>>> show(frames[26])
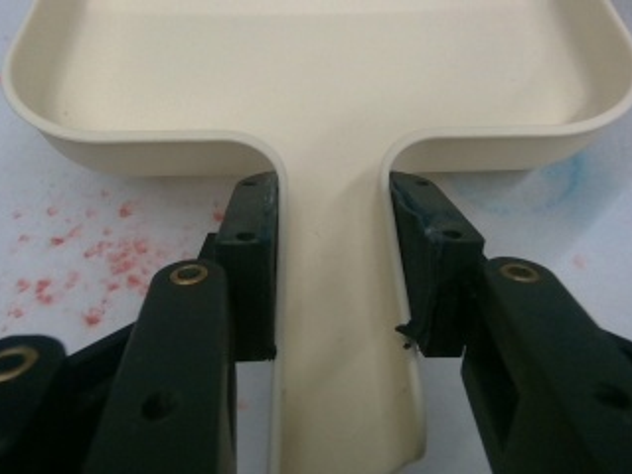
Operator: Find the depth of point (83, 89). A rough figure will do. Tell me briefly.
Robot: Point (83, 89) has a depth from the camera of 13 cm.
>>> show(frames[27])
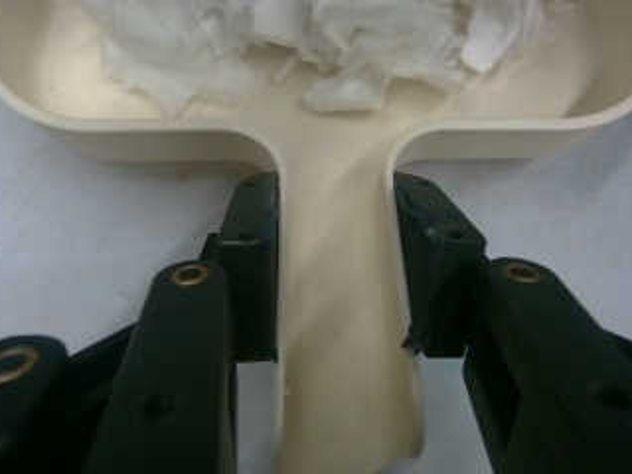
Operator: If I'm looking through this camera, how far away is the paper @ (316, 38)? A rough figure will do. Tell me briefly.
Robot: The paper @ (316, 38) lies at roughly 10 cm from the camera.
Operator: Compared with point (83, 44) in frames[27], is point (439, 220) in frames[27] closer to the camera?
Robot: yes
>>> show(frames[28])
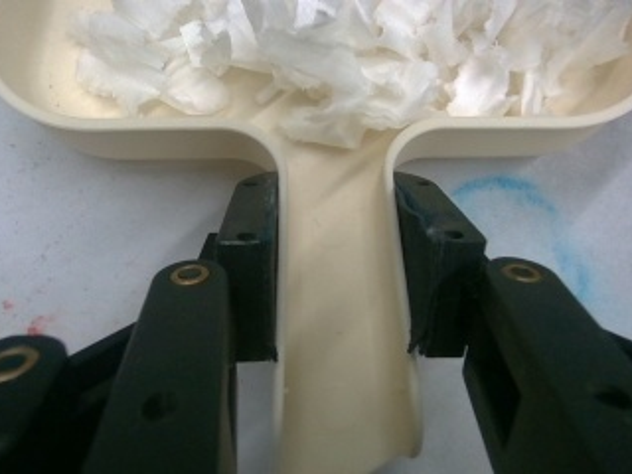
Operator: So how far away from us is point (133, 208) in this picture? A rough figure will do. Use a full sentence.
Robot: From where the picture was taken, point (133, 208) is about 12 cm away.
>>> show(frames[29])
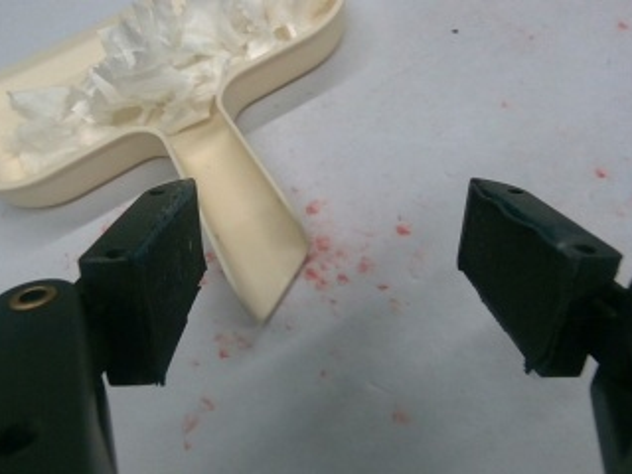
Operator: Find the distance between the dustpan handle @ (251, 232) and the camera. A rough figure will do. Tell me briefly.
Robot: The depth of the dustpan handle @ (251, 232) is 15 cm.
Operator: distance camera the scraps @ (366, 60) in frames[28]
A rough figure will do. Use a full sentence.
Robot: The distance between the lens and the scraps @ (366, 60) in frames[28] is 10 cm.
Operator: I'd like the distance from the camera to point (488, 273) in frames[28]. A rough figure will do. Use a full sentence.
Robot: Measured from the camera, point (488, 273) in frames[28] is 7 cm away.
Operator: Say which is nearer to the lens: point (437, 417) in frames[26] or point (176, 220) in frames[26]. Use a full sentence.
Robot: Out of point (437, 417) in frames[26] and point (176, 220) in frames[26], closest to the camera is point (437, 417) in frames[26].
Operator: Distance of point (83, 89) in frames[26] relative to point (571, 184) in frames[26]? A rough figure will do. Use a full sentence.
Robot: Between point (571, 184) in frames[26] and point (83, 89) in frames[26], the distance is 15 cm.
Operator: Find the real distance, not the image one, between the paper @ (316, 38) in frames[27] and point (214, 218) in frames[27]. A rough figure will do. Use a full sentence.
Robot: As the crow flies, the paper @ (316, 38) in frames[27] to point (214, 218) in frames[27] is 6 cm.
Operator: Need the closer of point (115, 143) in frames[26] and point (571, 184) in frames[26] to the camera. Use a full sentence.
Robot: When point (115, 143) in frames[26] and point (571, 184) in frames[26] are compared by distance to the camera, the closer is point (115, 143) in frames[26].
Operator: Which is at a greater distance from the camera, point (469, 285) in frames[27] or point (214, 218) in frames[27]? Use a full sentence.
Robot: Out of point (469, 285) in frames[27] and point (214, 218) in frames[27], the one further from the camera is point (214, 218) in frames[27].
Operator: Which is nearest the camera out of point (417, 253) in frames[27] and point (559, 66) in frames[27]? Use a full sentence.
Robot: Checking point (417, 253) in frames[27] against point (559, 66) in frames[27], the one with less depth is point (417, 253) in frames[27].
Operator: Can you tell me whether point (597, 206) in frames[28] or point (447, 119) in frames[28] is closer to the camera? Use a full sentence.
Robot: Between point (597, 206) in frames[28] and point (447, 119) in frames[28], the one that comes first in depth is point (447, 119) in frames[28].
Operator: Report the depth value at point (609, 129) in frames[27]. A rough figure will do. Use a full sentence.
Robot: Measured from the camera, point (609, 129) in frames[27] is 14 cm away.
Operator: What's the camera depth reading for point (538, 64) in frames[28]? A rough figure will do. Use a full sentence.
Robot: The distance from the camera to point (538, 64) in frames[28] is 10 cm.
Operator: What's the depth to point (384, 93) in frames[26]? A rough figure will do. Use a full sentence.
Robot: Point (384, 93) in frames[26] lies at roughly 12 cm from the camera.
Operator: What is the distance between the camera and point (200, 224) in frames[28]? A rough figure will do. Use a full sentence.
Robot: Along the camera's viewing axis, point (200, 224) in frames[28] is 12 cm out.
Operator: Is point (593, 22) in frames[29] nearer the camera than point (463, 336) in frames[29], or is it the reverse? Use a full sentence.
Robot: Between point (593, 22) in frames[29] and point (463, 336) in frames[29], the one that comes first in depth is point (463, 336) in frames[29].
